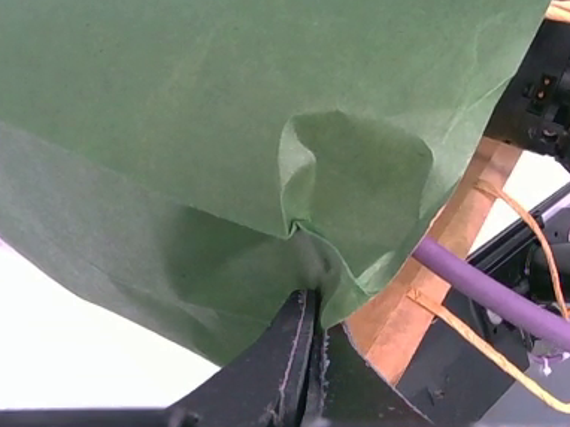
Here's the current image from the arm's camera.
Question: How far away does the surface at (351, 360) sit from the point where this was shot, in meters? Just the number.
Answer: 0.097

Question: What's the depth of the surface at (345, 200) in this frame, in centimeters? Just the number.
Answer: 12.5

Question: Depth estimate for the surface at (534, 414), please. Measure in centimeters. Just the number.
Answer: 59.1

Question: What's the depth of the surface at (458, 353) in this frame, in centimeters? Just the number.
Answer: 52.5

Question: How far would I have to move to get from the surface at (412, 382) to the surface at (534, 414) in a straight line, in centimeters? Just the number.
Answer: 19.8

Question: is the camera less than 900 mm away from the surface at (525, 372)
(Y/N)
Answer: Y

